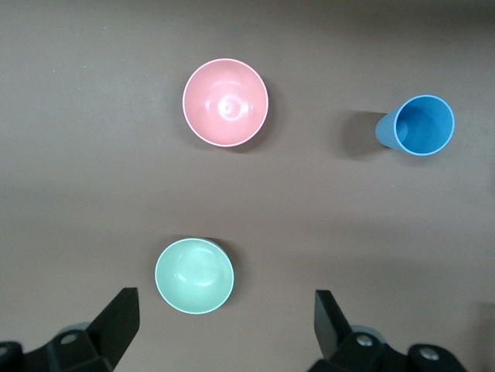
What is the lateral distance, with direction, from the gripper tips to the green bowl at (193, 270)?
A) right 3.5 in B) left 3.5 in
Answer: B
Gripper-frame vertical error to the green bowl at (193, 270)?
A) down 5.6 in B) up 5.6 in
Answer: A
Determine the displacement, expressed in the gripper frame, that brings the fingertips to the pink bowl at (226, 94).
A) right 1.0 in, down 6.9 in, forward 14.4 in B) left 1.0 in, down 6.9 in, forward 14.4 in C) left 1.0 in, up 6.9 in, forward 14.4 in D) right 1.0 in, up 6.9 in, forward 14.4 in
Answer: C
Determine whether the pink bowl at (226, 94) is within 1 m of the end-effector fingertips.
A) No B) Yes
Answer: B
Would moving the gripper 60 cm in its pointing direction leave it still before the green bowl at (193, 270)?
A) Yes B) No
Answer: B
